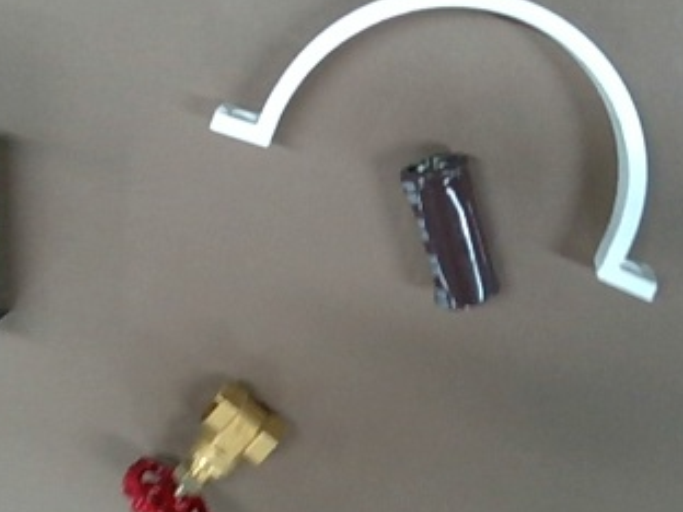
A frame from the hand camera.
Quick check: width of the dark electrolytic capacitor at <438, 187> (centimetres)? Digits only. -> 2.5
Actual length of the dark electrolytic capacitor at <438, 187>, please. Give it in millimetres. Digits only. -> 65
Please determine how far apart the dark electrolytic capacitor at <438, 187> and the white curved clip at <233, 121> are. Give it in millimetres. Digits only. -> 87
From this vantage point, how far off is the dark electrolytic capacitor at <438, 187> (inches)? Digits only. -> 13.6
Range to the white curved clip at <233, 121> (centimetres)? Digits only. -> 34.4
